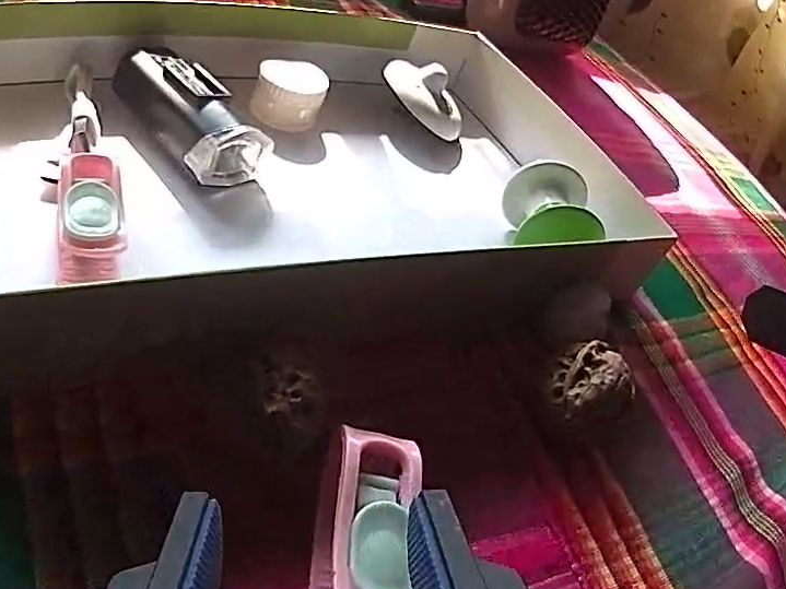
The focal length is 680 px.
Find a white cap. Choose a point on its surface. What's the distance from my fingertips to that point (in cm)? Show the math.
Where the fingertips would meet: pixel (311, 515), depth ≈ 13.1 cm
White cap: pixel (291, 93), depth ≈ 23.9 cm
Ahead = object depth - fingertip depth = 23.9 - 13.1 = 10.8 cm
Right of the fingertips ≈ -0.8 cm
Down from the fingertips ≈ -12.6 cm
Straight-line distance = sqrt(ahead^2 + right^2 + down^2) = sqrt(10.8^2 + (-0.8)^2 + (-12.6)^2) = 16.6 cm
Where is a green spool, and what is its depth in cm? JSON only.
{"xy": [553, 216], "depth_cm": 21.3}
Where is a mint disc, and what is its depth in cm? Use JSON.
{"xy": [364, 539], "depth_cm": 12.8}
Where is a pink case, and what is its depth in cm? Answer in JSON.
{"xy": [91, 216], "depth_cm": 15.9}
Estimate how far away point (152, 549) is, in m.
0.136
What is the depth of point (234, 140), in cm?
20.5
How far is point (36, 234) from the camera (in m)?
0.182
